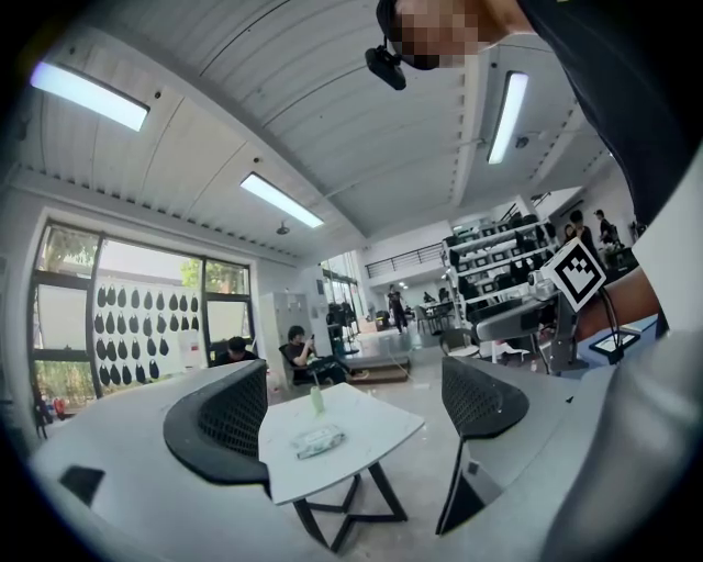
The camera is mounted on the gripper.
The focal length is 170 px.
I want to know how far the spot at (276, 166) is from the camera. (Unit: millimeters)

1502 mm

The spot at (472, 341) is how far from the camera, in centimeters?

199.2 cm

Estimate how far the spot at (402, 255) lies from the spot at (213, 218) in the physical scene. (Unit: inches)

184.7 in

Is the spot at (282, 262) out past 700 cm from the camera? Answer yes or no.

no

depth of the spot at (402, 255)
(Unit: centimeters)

499.8 cm

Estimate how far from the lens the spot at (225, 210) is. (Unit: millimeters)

1852 mm

